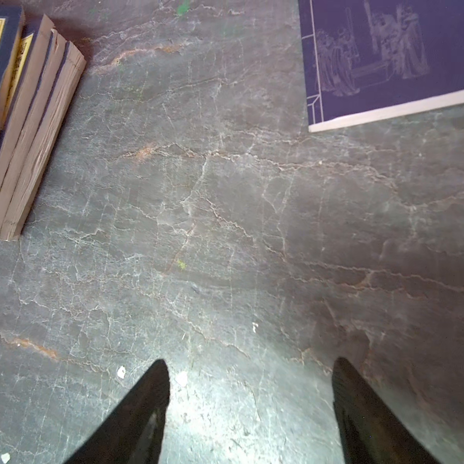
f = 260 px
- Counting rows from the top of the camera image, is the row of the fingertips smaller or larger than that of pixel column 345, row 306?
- larger
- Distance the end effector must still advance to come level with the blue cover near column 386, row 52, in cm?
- 14.1 centimetres
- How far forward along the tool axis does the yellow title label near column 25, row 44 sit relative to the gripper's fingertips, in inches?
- 8.3 inches
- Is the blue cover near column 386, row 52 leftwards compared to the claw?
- no
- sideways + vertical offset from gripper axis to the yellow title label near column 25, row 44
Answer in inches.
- 7.9 inches to the left, 4.8 inches up
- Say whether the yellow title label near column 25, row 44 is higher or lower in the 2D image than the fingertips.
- higher
